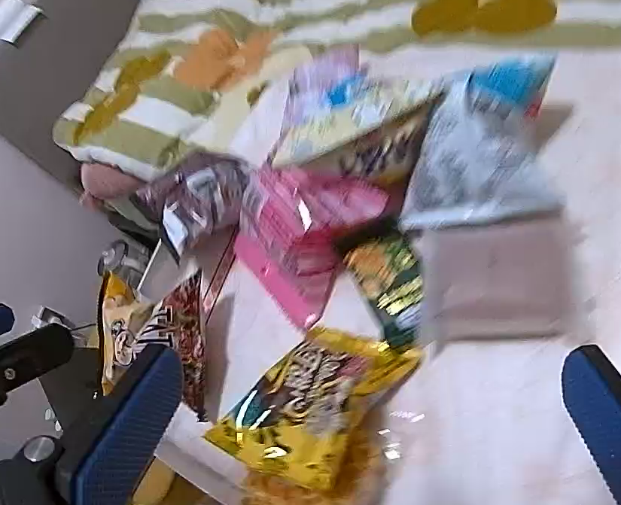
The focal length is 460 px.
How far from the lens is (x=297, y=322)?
353mm

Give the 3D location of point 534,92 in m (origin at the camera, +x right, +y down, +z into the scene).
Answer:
(0.153, -0.110, 0.278)

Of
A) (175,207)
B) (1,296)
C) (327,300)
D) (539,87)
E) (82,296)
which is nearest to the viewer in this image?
(539,87)

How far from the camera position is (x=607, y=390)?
0.077m

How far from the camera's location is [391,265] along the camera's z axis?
0.323 m

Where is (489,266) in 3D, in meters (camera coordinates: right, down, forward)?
(0.105, 0.009, 0.259)

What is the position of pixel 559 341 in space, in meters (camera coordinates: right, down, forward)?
(0.148, 0.056, 0.246)

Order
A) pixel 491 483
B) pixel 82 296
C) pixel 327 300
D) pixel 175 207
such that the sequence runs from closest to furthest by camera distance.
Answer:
pixel 491 483 < pixel 327 300 < pixel 175 207 < pixel 82 296

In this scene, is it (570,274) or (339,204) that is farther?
(339,204)

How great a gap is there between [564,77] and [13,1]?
1.435m

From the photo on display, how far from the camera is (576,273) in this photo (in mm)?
247

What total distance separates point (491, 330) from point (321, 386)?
0.107m

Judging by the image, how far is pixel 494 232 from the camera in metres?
0.271

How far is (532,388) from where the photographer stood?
243 millimetres

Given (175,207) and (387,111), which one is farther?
(175,207)

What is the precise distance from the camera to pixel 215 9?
1.073 metres

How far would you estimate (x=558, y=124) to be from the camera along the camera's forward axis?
12.23 inches

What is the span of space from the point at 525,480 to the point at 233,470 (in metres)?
0.211

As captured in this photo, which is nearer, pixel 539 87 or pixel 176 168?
pixel 539 87

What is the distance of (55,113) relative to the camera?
46.23 inches

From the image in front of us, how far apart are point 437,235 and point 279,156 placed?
0.118m

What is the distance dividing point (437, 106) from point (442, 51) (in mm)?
463

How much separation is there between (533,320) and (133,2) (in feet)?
4.917
